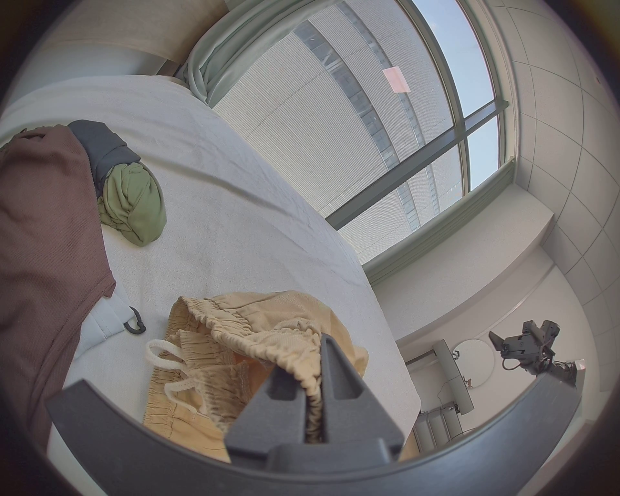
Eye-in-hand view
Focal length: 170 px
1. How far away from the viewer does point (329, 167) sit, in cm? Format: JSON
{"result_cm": 122.3}
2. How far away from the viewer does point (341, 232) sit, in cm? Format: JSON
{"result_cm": 160.9}
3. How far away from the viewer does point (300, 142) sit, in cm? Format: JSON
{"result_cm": 105.5}
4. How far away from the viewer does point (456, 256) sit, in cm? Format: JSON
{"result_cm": 161.7}
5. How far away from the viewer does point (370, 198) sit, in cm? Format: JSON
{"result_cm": 137.1}
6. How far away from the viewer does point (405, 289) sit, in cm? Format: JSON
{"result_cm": 186.2}
